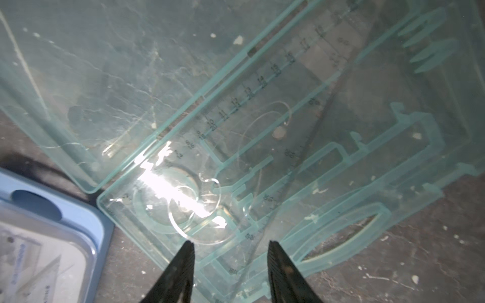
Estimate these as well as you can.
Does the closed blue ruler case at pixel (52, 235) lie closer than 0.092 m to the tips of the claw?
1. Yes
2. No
2
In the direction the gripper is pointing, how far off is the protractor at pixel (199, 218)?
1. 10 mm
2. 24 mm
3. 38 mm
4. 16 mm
3
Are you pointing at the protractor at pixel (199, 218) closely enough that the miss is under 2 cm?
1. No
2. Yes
1
